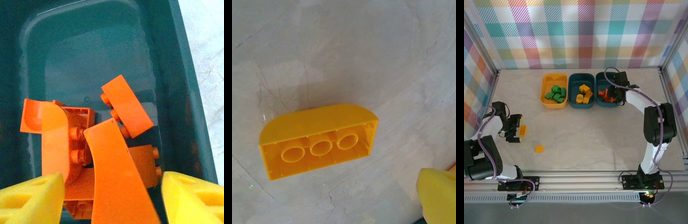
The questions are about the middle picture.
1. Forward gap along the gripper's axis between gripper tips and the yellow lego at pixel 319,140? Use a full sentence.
Measured along the approach axis, the fingertips are short of the yellow lego at pixel 319,140 by 1.8 centimeters.
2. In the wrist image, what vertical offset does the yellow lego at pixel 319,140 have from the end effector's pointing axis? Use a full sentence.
Relative to where the jaws point in the wrist view, the yellow lego at pixel 319,140 is 0.9 centimeters up.
